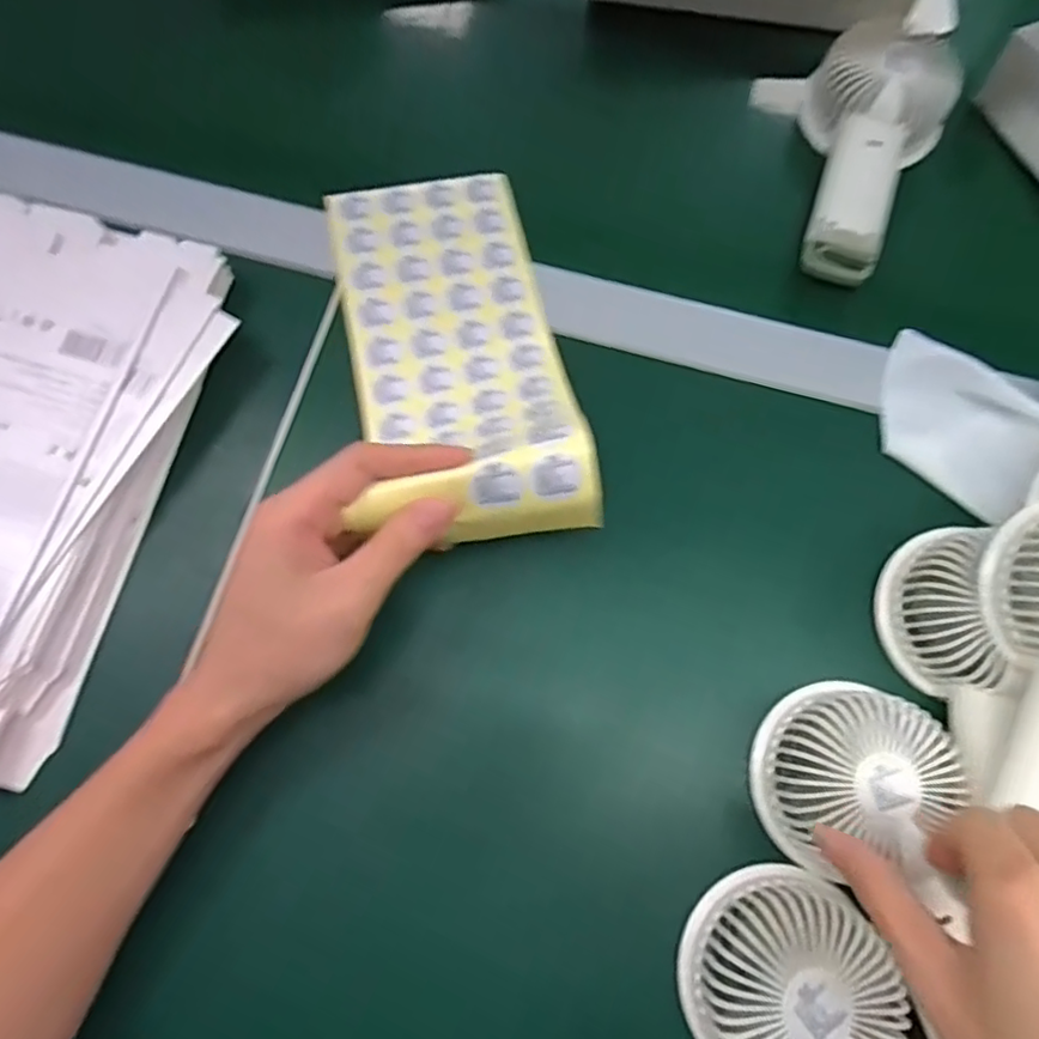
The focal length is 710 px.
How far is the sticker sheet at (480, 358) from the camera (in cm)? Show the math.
Edge pixels: (462, 176), (462, 542)
Actual size ≈ 19.7 cm
Size in pixels = 542 − 176 = 366 px
Distance = focal length × actual size / size in pixels = 710 × 19.7 / 366 = 38.2 cm
